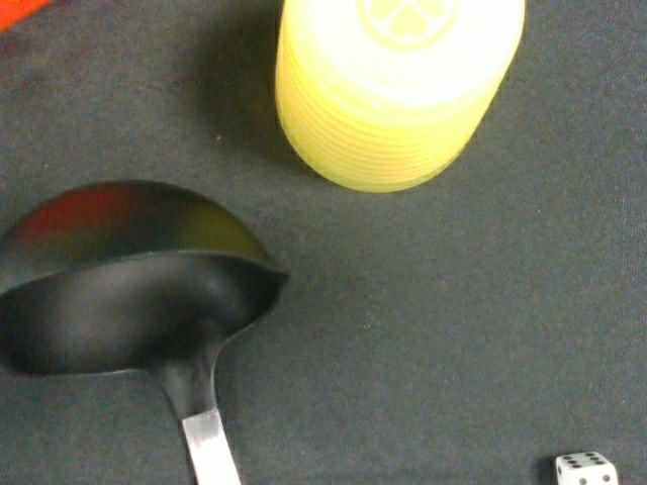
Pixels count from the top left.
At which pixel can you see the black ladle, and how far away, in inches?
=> (131, 278), 7.9in
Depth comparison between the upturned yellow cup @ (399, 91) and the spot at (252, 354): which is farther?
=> spot at (252, 354)
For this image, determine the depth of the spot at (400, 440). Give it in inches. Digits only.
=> 9.0
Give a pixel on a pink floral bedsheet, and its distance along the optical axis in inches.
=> not in view
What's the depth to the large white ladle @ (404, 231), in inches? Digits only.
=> can't see any large white ladle
